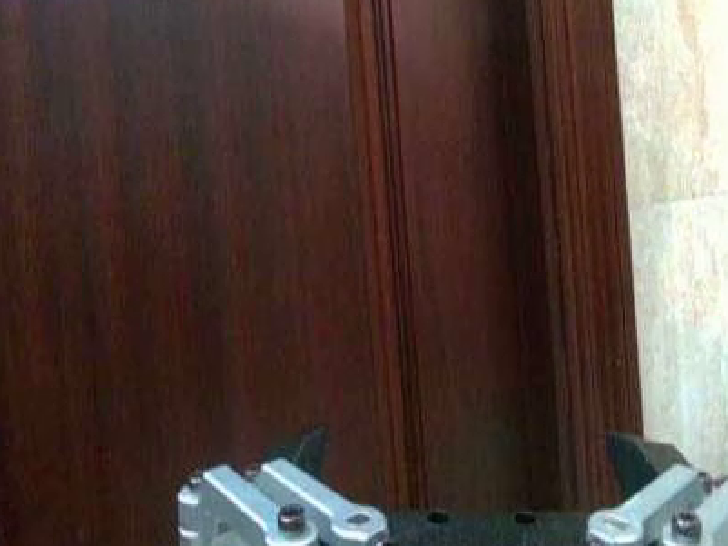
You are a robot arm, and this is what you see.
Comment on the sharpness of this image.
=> Slightly soft and grainy
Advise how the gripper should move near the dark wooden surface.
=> Move slowly and avoid scratching it
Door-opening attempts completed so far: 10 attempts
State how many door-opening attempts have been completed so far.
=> 10 attempts have been completed so far.
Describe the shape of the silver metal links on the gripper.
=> They are straight, elongated bars with rounded ends.
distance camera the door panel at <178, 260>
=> Approx. 625 mm.
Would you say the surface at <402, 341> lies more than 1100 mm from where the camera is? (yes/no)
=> No.
